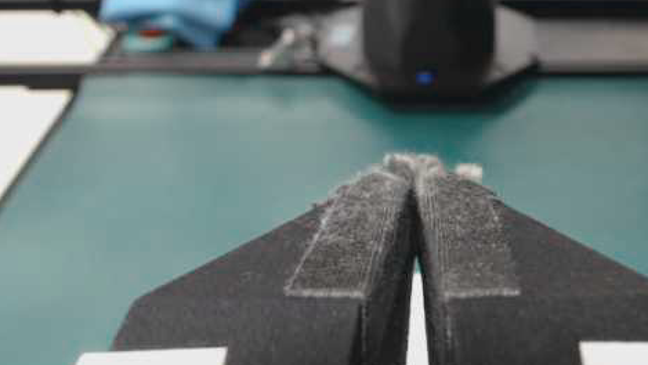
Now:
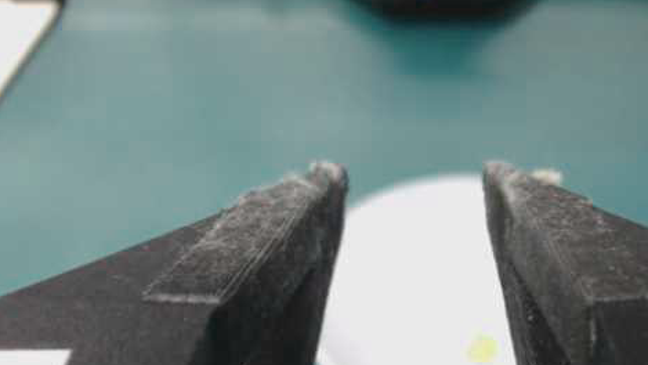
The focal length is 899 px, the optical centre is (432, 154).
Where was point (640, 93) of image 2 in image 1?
[631, 180]
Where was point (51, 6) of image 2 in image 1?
[64, 95]
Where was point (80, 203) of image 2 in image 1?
[90, 290]
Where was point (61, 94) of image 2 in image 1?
[72, 181]
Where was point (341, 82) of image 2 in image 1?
[343, 169]
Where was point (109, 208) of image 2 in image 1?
[118, 294]
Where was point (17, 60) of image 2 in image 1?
[30, 147]
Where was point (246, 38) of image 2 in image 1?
[251, 126]
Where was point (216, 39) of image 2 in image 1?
[222, 127]
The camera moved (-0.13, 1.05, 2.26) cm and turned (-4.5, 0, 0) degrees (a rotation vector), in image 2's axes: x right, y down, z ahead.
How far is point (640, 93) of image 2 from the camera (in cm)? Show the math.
Match in image 1: (631, 180)
Lens distortion: small
Without the rotation = (631, 180) rotated by (4.5, 0, 0) degrees = (631, 109)
Shift in y = 109 - 93 = 16 px
Pixels from centre = 109 - 154 = -45 px
Depth = (focal length * move down - pixels from centre * move ahead) / shift = (899 * 1.05 - (-45) * 2.26) / 16 = (943.95 - (-101.7)) / 16 = 1045.65 / 16 = 65.4 cm
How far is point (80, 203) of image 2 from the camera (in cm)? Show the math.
Match in image 1: (90, 290)
Lens distortion: small
Without the rotation = (90, 290) rotated by (4.5, 0, 0) degrees = (93, 218)
Shift in y = 218 - 203 = 15 px
Pixels from centre = 218 - 154 = 64 px
Depth = (focal length * move down - pixels from centre * move ahead) / shift = (899 * 1.05 - 64 * 2.26) / 15 = (943.95 - 144.64) / 15 = 799.31 / 15 = 53.3 cm
